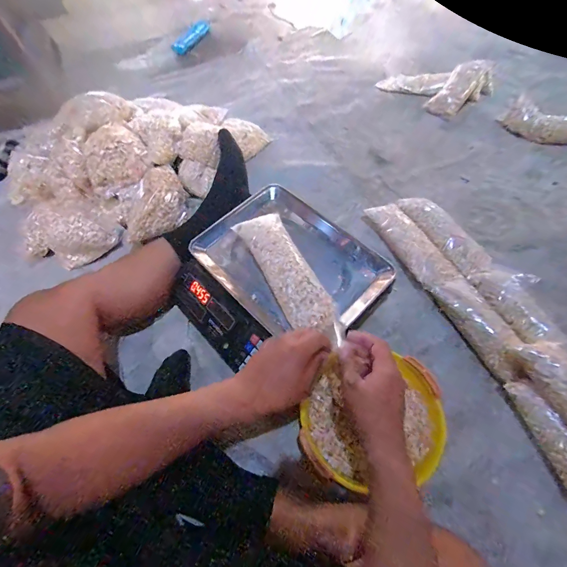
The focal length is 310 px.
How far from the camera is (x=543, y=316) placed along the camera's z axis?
0.588 metres

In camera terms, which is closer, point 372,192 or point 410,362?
point 410,362

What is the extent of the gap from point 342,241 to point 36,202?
0.741m

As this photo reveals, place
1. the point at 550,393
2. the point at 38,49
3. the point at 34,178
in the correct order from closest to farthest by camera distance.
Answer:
the point at 550,393
the point at 34,178
the point at 38,49

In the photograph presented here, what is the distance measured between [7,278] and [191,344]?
499 mm

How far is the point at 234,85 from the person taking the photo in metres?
1.068

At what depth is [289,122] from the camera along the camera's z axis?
978 millimetres

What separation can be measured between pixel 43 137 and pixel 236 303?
27.23 inches

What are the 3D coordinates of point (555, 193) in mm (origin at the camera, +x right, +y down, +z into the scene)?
(663, -221, 762)

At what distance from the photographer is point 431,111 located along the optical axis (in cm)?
91.4

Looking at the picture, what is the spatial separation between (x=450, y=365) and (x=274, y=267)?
0.398 meters

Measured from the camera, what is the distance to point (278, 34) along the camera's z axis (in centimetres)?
118.7

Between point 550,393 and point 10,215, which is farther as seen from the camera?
point 10,215

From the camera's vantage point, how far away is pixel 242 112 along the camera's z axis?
0.993 metres

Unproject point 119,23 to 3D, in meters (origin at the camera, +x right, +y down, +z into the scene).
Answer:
(-0.769, -1.221, 1.469)

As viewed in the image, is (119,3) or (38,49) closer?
(38,49)

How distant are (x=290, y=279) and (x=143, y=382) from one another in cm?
33.8

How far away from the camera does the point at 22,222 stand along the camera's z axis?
2.447 ft

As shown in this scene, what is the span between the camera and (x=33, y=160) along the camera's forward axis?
0.742m

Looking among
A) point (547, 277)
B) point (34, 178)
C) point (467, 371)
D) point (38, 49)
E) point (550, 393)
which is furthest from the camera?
point (38, 49)

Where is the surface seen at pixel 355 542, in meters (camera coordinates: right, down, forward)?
(0.083, 0.298, 0.360)

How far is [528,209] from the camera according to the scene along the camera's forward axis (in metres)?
0.749

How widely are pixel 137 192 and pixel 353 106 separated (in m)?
0.700
